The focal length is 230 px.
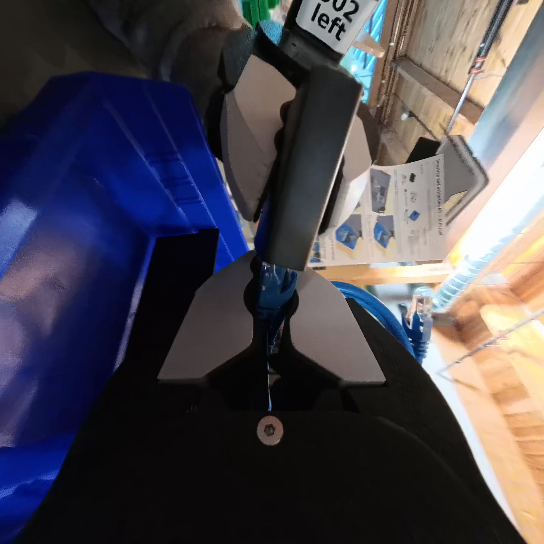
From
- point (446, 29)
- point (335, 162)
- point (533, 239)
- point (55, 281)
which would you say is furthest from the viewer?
point (446, 29)

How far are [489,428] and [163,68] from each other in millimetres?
4557

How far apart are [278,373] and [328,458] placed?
43 mm

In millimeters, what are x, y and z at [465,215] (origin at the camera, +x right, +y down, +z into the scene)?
(2185, -638, 2575)

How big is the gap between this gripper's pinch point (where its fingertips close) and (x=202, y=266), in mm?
115

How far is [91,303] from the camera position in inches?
7.12

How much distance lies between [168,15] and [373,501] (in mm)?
307

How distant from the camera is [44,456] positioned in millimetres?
121

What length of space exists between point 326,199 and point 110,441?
8.4 centimetres

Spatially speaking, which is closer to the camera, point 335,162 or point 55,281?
point 335,162

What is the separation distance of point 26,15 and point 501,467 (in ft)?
15.102

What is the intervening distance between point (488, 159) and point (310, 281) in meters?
2.966

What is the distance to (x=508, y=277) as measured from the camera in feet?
9.161

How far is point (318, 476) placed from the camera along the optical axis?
1.71 inches

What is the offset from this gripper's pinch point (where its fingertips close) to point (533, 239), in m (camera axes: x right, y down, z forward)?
(2.803, -0.340, 2.305)

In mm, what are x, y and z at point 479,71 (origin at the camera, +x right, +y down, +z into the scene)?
(2323, -2244, 2552)

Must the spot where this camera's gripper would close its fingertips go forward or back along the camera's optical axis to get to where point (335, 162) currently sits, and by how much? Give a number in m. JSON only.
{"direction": "back", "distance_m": 0.075}

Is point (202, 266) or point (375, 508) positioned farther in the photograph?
point (202, 266)

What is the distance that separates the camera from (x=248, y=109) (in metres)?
0.089

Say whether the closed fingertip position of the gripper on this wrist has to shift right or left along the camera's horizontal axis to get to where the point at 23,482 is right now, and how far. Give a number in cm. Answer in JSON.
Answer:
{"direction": "left", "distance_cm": 9.9}

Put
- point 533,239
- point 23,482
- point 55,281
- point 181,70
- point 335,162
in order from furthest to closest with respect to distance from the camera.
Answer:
1. point 533,239
2. point 181,70
3. point 55,281
4. point 23,482
5. point 335,162

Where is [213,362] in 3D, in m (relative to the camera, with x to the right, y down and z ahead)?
(-0.018, 0.027, 0.068)

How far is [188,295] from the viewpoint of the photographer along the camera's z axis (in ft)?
0.729

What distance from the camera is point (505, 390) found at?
2917mm

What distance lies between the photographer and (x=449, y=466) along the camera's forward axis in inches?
1.87

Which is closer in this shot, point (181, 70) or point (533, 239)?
point (181, 70)

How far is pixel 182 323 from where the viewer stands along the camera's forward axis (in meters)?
0.082
